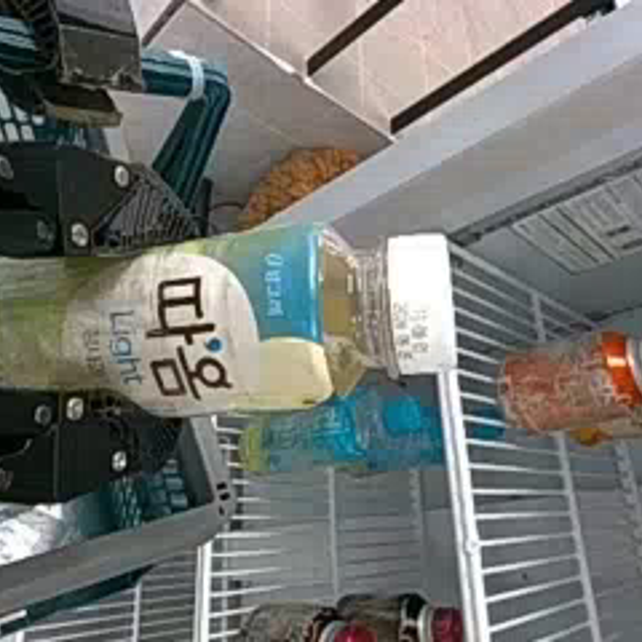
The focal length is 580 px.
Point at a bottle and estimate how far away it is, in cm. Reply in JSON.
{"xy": [242, 322], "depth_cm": 14.6}
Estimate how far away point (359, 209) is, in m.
0.433
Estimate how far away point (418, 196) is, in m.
0.422
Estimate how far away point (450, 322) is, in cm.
15.4
